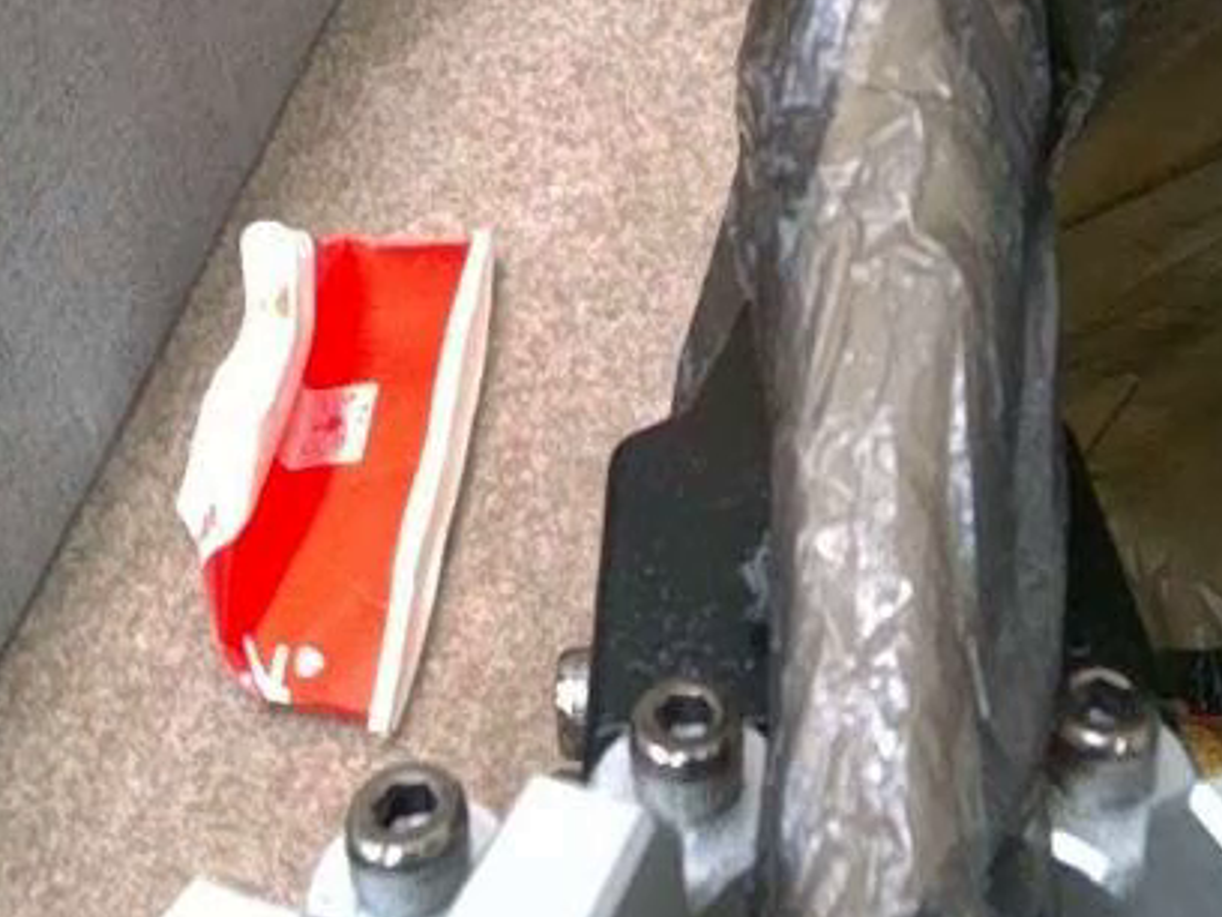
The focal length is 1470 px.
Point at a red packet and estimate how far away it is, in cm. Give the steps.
Location: (342, 397)
Edge pixels: (197, 434), (458, 489)
Size in the image = √((458 - 197)² + (489 - 434)²) = 267 px
Real size ≈ 9.9 cm
Depth = focal length × real size / size in the image = 1470 × 9.9 / 267 = 54.5 cm
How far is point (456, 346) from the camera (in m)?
0.57
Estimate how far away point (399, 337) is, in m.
0.57
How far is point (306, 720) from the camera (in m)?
0.51
